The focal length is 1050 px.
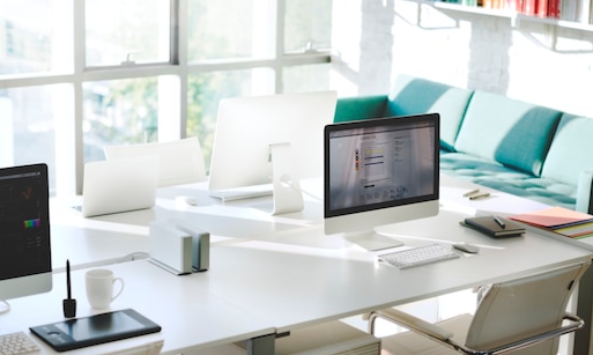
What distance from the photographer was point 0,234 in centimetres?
297

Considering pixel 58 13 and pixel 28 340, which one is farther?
pixel 58 13

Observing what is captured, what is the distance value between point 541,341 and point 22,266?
173 centimetres

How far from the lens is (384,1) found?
756 centimetres

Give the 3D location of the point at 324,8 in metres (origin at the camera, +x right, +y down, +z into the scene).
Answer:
(0.21, -1.27, 7.87)

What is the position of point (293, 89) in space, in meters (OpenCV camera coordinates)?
(-0.03, -0.66, 7.83)

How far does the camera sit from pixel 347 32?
7.84 meters

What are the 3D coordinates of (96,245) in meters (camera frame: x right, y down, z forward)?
(-0.71, 0.24, 3.75)

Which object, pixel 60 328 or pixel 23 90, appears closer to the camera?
pixel 60 328

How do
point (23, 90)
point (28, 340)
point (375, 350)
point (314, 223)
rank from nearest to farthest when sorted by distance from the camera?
1. point (28, 340)
2. point (375, 350)
3. point (314, 223)
4. point (23, 90)

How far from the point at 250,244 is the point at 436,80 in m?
3.70

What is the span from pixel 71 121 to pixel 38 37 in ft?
1.84

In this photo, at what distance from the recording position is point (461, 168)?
6296 mm

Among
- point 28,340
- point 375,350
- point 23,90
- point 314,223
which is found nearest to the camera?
point 28,340

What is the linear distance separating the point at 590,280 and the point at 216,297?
56.6 inches

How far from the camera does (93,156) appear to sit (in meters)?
6.83

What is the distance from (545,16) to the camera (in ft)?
20.3

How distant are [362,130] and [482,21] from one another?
3332 mm

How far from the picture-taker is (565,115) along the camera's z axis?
20.0 feet

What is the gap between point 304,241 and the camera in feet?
12.8

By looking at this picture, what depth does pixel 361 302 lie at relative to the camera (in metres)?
3.30

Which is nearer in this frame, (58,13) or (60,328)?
(60,328)

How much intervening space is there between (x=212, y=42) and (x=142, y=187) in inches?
128
